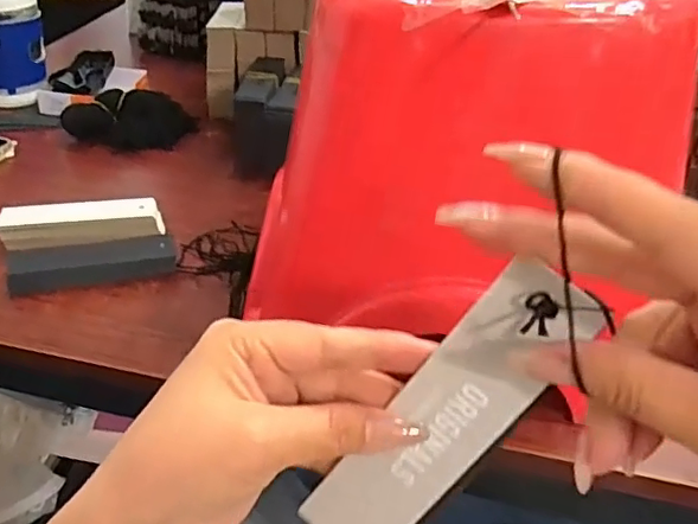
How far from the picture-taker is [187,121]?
0.75m

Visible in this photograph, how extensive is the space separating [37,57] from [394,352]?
731 millimetres

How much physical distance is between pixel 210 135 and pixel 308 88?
1.316 feet

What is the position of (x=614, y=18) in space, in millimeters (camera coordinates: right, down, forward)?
(116, -110, 324)

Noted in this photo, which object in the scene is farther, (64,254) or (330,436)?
(64,254)

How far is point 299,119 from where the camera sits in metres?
0.39

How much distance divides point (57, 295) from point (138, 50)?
2.197ft

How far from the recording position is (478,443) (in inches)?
9.10

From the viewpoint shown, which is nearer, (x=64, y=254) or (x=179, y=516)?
(x=179, y=516)

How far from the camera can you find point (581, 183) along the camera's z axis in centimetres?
17.5

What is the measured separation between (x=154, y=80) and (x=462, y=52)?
780 mm

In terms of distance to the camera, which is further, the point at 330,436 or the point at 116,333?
the point at 116,333

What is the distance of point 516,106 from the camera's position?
1.119 ft

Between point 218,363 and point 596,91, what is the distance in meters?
0.23

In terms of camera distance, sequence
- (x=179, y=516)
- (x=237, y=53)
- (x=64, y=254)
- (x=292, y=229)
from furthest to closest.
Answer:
(x=237, y=53), (x=64, y=254), (x=292, y=229), (x=179, y=516)

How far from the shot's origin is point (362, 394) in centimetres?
24.8

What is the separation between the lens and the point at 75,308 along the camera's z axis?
45.4cm

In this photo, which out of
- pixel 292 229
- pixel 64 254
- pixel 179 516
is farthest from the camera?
pixel 64 254

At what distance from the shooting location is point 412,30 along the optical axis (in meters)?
0.33

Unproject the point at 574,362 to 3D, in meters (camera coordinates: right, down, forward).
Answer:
(0.059, 0.027, 0.197)

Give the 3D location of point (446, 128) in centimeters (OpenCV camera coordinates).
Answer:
(4.7, -6.8, 35.0)

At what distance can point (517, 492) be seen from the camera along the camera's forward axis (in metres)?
1.32

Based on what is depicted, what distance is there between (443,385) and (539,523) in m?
1.20
